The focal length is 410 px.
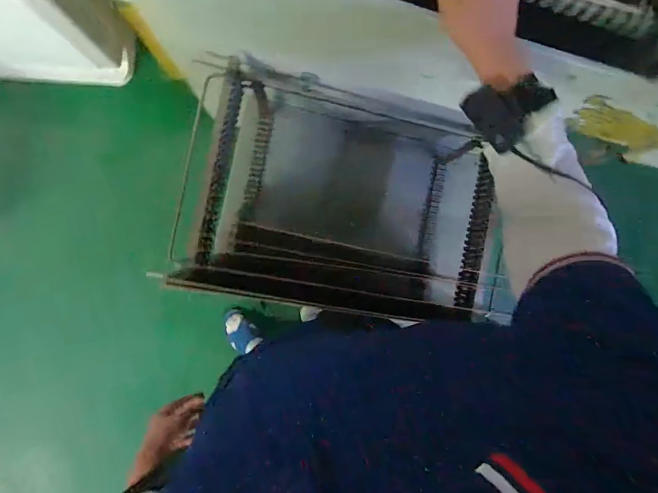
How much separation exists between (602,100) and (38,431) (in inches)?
76.24

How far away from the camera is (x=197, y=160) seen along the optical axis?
0.747 metres

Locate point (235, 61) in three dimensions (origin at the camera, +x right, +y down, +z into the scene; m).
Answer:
(-0.158, -0.320, 0.727)

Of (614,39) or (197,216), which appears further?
(197,216)

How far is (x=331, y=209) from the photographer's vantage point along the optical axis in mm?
1074

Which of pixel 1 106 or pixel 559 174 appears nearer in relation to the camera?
pixel 559 174

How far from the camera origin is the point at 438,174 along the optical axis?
3.221 ft

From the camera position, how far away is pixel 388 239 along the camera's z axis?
1.052m

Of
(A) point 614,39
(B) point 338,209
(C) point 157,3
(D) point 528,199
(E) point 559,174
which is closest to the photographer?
(E) point 559,174

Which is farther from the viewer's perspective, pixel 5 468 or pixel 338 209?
pixel 5 468

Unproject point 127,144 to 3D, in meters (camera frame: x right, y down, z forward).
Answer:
(-0.718, -0.369, 1.555)

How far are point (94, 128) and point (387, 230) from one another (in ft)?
3.833

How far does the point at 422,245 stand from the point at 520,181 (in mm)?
589

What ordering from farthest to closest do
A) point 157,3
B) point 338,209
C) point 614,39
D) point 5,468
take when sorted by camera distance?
point 5,468 → point 338,209 → point 157,3 → point 614,39

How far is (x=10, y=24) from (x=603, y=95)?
1794 mm

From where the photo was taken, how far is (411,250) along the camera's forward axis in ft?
3.396

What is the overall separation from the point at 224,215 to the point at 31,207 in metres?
1.012

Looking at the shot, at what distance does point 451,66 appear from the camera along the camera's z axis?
1.894 ft

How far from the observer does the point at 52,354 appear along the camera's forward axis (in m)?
1.592

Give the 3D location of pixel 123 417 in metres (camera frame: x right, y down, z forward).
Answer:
(-0.759, 0.638, 1.611)

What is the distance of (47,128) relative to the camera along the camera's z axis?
155.1cm

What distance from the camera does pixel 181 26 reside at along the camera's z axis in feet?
2.283

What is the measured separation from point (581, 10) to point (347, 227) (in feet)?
2.212
